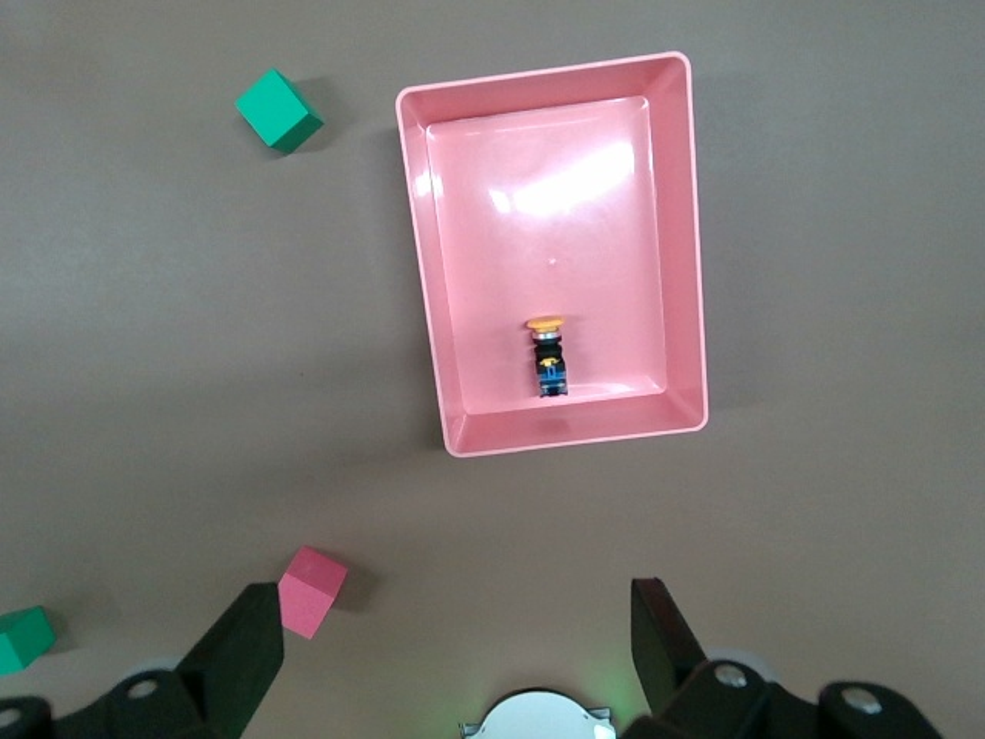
Q1. In the wrist camera image, does the pink bin at pixel column 551, row 185 need to be moved right or left to be at the pink cube at pixel column 310, row 585?
[A] right
[B] left
A1. [B]

Q2. is a 34 cm opening between the fingers too small for the pink bin at pixel column 551, row 185?
[A] Yes
[B] No
A2. [B]

Q3. In the picture, does the path from the pink bin at pixel column 551, row 185 to the pink cube at pixel column 310, row 585 go down or up?
[A] up
[B] down
A3. [B]

